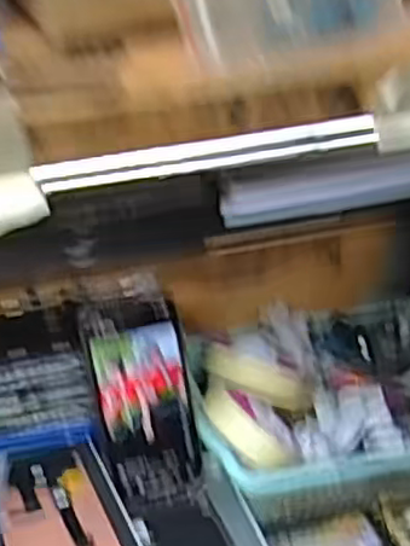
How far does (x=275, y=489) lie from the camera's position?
57.1 centimetres

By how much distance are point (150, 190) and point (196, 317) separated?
177 mm

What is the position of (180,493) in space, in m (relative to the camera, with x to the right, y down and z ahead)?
(-0.018, 0.167, 0.582)

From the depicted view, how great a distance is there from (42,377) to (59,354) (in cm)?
2.1

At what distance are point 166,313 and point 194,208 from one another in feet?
0.274

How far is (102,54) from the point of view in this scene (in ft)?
0.899

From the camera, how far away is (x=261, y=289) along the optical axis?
697 millimetres

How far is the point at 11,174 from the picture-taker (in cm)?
22.8

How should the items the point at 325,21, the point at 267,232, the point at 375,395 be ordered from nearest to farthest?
1. the point at 325,21
2. the point at 267,232
3. the point at 375,395

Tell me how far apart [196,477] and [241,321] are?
16.5 centimetres

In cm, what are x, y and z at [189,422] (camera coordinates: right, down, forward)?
(-1.2, 11.3, 58.8)

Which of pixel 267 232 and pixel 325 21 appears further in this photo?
pixel 267 232

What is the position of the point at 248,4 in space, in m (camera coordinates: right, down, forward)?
(0.013, -0.082, 0.263)

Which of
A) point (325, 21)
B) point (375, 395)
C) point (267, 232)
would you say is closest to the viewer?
point (325, 21)

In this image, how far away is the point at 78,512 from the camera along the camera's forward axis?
1.722 feet

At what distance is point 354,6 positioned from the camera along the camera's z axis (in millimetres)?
276

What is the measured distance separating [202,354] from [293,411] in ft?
0.297

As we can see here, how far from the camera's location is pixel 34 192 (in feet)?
0.751

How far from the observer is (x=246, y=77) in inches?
9.57

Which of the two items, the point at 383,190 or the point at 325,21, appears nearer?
the point at 325,21

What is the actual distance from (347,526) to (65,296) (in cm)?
28.2

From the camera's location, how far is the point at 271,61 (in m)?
0.247
